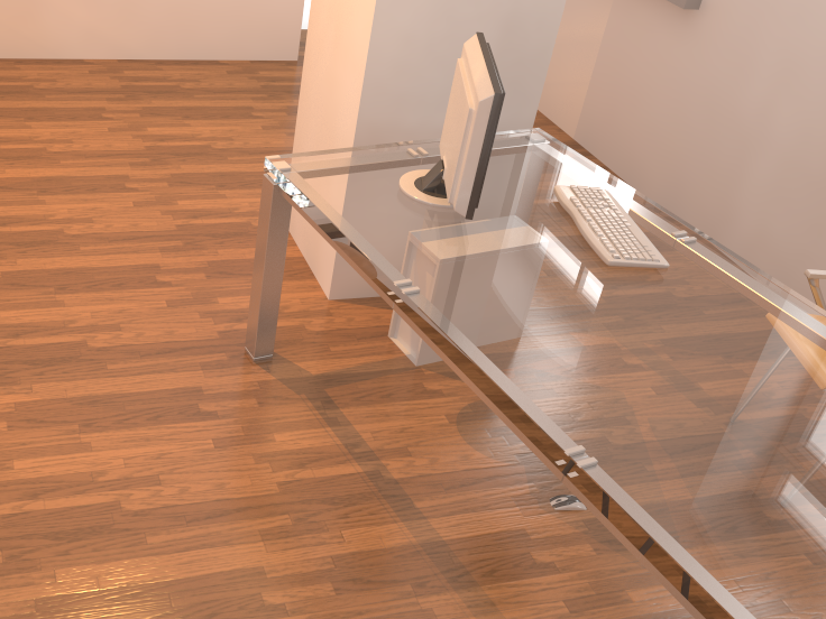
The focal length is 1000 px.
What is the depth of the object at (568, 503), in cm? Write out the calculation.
Endpoints: (550, 504), (583, 503)
Physical size ≈ 10.2 cm
Size in the image = √((583 − 550)² + (504 − 503)²) = 33 px
Distance = focal length × physical size ÷ size in the image = 1000 × 10.2 ÷ 33 = 309.1 cm
